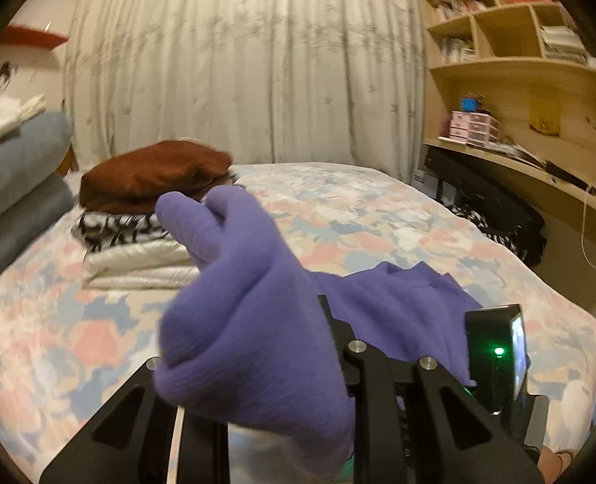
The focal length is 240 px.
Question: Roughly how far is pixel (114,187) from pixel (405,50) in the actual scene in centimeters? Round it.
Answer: 178

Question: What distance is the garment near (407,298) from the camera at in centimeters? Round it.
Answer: 28

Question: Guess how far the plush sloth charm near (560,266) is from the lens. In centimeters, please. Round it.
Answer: No plush sloth charm visible

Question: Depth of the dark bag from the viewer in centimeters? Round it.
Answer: 87

